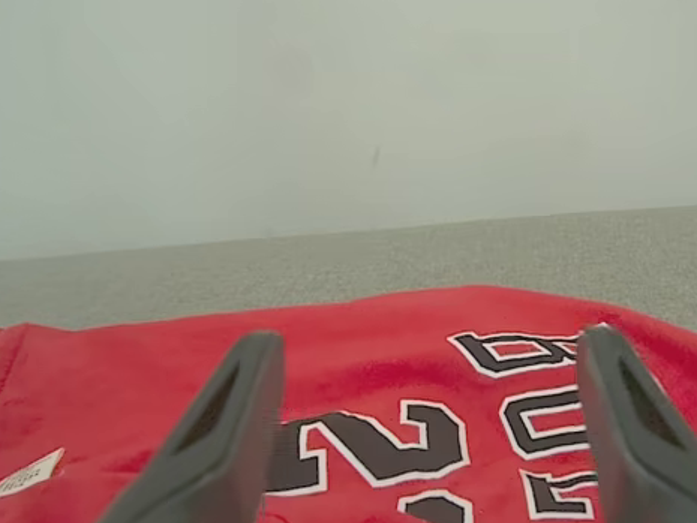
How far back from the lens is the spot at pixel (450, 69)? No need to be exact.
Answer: The camera sees the spot at pixel (450, 69) at a depth of 62 centimeters.
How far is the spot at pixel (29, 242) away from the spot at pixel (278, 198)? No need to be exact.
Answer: Between the spot at pixel (29, 242) and the spot at pixel (278, 198), the distance is 27 centimeters.
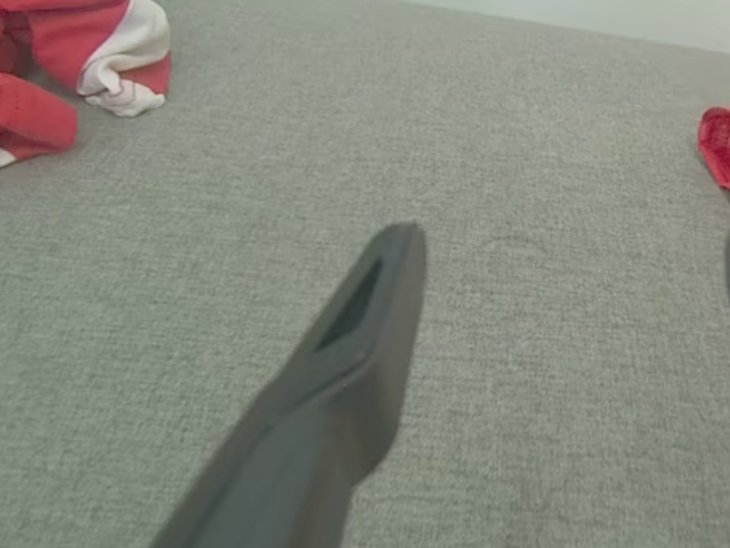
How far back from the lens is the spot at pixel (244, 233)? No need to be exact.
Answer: The camera sees the spot at pixel (244, 233) at a depth of 26 centimeters.
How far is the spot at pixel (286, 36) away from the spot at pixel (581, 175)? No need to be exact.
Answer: Between the spot at pixel (286, 36) and the spot at pixel (581, 175), the distance is 17 centimeters.
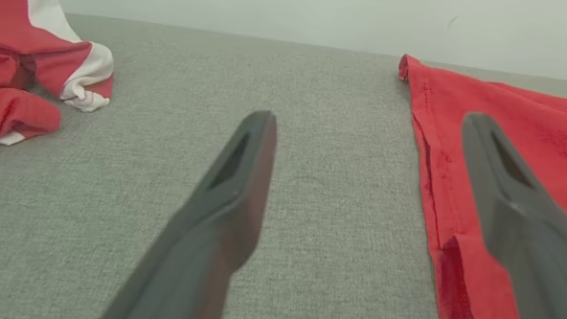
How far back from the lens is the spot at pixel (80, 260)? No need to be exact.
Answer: The camera sees the spot at pixel (80, 260) at a depth of 24 centimeters.
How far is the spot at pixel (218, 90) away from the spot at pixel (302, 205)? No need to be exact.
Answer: Between the spot at pixel (218, 90) and the spot at pixel (302, 205), the distance is 14 centimeters.
